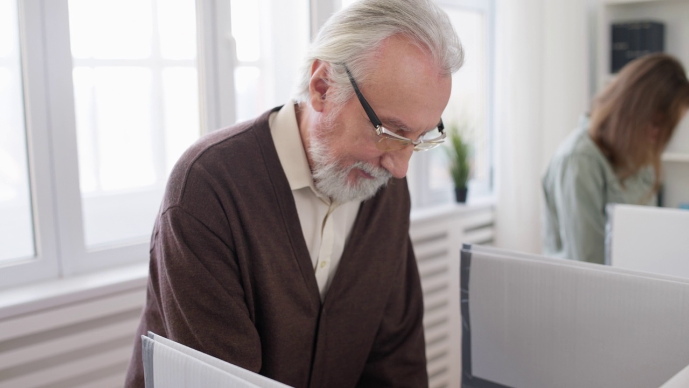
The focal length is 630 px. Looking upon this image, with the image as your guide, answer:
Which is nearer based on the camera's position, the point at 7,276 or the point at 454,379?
the point at 7,276

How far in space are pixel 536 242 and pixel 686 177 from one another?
0.90 m

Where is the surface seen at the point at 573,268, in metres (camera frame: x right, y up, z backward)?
(0.38, -0.12, -1.05)

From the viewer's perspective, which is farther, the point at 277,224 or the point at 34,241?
the point at 34,241

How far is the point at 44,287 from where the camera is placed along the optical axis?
1.76 metres

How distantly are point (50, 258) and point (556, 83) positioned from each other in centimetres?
250

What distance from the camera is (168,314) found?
1.09 m

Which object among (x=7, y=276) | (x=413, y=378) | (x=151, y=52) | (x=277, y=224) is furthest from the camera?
(x=151, y=52)

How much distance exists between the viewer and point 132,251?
2.05m

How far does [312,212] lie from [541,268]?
1.59ft

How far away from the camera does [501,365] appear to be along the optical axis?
3.75 ft

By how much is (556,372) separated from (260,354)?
515 mm

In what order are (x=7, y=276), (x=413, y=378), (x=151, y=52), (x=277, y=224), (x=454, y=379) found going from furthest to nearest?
(x=454, y=379)
(x=151, y=52)
(x=7, y=276)
(x=413, y=378)
(x=277, y=224)

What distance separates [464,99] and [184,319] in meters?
2.59

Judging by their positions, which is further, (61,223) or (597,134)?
(597,134)

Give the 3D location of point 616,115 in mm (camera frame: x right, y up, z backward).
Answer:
(954, 275, -2225)

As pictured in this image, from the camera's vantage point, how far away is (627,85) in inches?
87.3

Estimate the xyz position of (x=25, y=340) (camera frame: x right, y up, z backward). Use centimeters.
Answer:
(-84, -38, -166)

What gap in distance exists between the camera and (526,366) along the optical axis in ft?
3.63

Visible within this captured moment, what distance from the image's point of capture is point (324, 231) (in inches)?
51.9

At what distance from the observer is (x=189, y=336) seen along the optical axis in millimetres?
1069

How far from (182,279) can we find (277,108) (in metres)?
0.47

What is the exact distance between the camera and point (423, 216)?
2869mm
